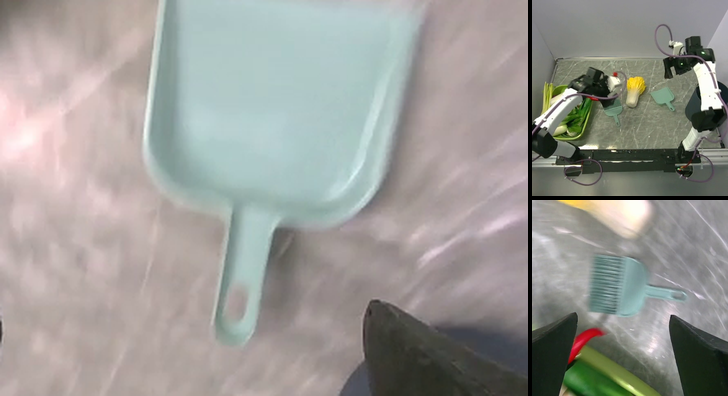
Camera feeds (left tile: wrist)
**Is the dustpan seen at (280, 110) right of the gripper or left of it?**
The dustpan seen at (280, 110)? right.

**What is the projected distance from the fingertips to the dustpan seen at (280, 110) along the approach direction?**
Still 22.3 centimetres.

